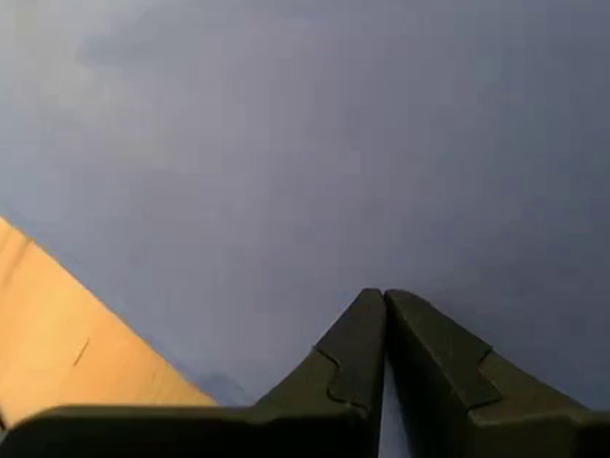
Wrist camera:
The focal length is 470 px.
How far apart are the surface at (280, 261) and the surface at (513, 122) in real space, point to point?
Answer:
2.6 inches
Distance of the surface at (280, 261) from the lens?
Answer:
4.7 inches
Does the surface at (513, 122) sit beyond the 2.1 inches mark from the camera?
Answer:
Yes
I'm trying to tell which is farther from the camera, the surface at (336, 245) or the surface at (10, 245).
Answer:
The surface at (10, 245)
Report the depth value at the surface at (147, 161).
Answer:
5.8 inches
